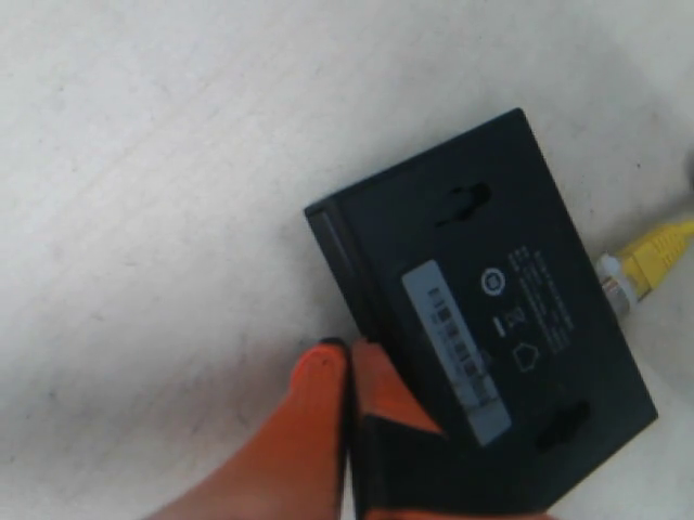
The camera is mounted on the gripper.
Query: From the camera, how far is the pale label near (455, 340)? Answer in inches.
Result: It's about 4.2 in away.
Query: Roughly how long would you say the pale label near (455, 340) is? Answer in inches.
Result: It's about 1.6 in long.
